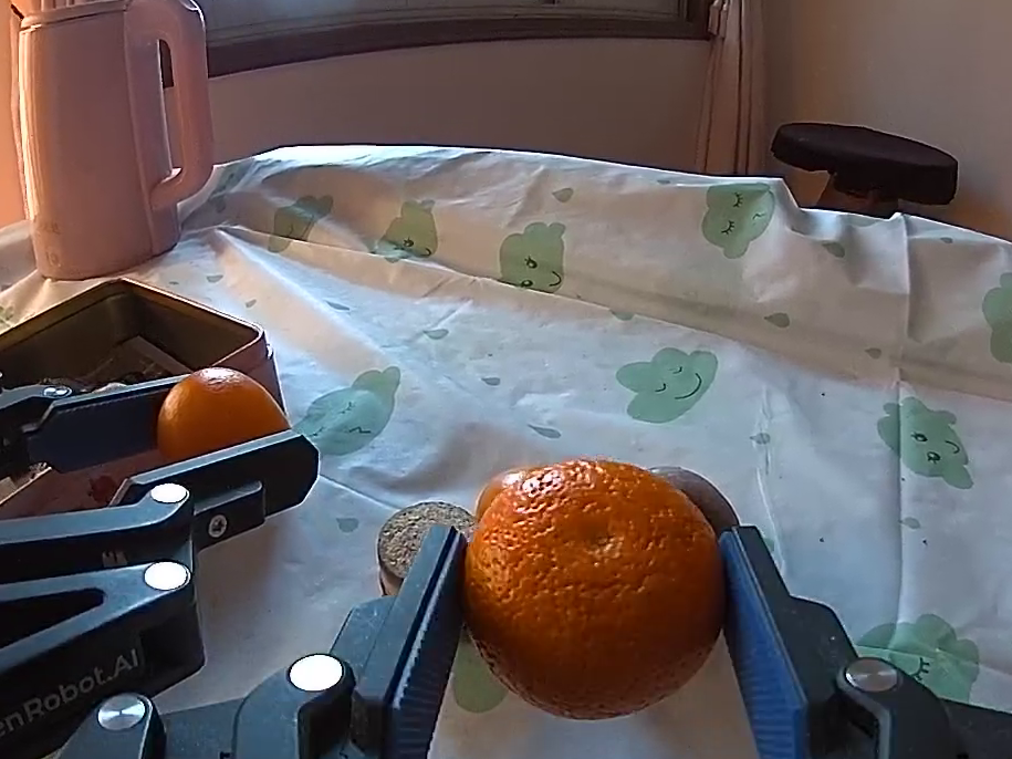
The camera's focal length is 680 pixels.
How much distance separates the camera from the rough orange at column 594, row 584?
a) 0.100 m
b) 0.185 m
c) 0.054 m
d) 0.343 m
a) 0.100 m
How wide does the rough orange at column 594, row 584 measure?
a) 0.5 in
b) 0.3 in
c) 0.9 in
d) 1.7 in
d) 1.7 in
